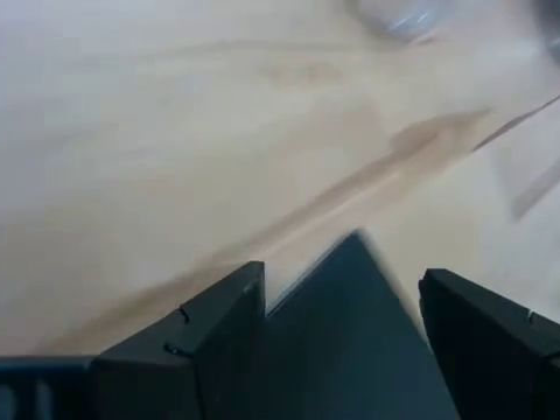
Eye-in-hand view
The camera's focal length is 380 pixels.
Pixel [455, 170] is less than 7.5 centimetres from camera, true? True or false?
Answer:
False.
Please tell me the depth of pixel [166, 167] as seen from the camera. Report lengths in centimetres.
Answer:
About 10.7 centimetres.
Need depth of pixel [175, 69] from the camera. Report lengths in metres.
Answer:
I'd estimate 0.112 metres.
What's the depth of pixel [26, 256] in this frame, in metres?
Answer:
About 0.088 metres.
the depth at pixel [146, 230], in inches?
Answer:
Pixel [146, 230] sits about 4.0 inches away.
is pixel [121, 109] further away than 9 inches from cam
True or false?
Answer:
False.
